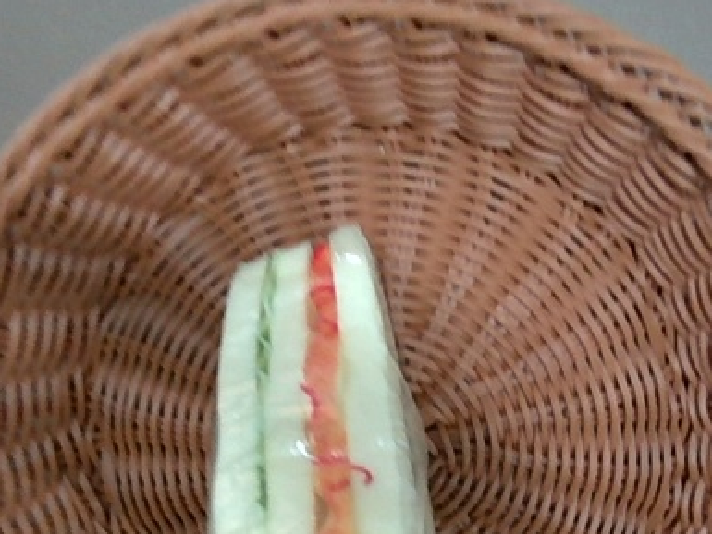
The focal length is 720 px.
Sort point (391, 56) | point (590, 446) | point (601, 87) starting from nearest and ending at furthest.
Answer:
point (601, 87)
point (391, 56)
point (590, 446)

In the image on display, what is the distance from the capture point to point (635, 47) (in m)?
0.20

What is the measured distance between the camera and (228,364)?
21.1cm

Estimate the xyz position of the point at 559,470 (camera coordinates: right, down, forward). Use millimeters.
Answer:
(73, 73, 249)

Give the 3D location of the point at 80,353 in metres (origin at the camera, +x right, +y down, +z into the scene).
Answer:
(-0.100, 0.032, 0.264)

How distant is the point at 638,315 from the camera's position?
0.808 feet

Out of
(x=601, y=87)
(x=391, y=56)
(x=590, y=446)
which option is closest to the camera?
(x=601, y=87)

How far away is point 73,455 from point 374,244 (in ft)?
0.45

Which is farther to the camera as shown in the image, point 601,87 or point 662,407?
point 662,407

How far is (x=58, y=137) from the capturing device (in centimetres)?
21.9

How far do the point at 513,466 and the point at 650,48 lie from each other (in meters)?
0.14

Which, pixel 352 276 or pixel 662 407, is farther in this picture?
pixel 662 407

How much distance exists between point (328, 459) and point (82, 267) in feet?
0.40

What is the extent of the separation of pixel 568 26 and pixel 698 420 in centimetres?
13.9

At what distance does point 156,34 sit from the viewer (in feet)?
0.71

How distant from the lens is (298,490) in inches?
6.88

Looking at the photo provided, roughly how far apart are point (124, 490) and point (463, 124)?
0.593ft

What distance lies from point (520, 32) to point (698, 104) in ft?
0.18

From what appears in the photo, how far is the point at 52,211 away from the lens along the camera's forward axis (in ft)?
0.76

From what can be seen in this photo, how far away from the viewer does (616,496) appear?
0.806 feet

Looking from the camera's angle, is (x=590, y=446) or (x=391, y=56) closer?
(x=391, y=56)

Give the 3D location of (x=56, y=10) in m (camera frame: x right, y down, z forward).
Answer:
(-0.108, -0.092, 0.278)

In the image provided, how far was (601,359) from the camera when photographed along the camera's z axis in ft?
0.81
